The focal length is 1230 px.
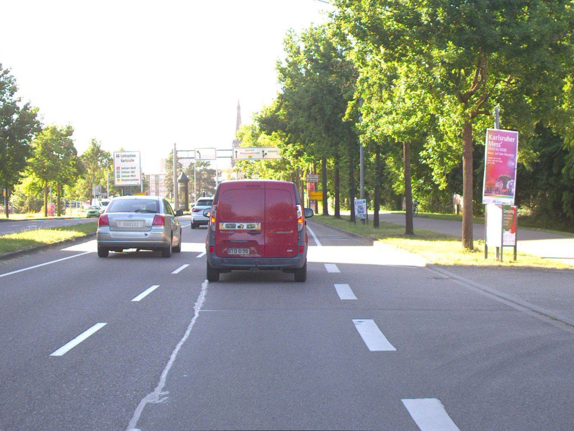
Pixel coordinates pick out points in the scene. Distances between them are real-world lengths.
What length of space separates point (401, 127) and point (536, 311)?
21.7m

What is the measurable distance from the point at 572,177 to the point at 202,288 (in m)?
30.2

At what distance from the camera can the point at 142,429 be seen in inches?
317

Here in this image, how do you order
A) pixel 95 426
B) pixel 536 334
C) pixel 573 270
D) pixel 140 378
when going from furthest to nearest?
pixel 573 270
pixel 536 334
pixel 140 378
pixel 95 426

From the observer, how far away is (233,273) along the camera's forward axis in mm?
20877

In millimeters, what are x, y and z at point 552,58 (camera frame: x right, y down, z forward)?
(5596, -3293, 25932)

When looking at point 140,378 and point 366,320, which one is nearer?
point 140,378

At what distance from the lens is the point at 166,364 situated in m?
11.1

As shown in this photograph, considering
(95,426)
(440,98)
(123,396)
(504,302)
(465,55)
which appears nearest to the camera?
(95,426)

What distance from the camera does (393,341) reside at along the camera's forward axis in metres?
13.0

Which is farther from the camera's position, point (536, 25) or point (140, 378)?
point (536, 25)

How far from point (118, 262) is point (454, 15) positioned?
29.3 feet

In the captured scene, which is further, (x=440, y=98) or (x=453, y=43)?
(x=440, y=98)

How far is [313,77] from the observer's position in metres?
67.5

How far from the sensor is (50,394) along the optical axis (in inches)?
368

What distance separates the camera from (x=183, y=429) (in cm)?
814

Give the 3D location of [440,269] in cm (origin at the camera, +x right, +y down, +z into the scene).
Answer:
(311, 109, 2490)

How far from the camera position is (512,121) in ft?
94.0

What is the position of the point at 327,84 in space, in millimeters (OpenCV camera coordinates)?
(1895, -6083, 57492)

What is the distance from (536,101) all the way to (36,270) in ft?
43.4

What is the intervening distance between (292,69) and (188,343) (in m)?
67.1

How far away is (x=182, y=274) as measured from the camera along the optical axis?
23.1 meters

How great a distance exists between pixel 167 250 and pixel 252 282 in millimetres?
7836
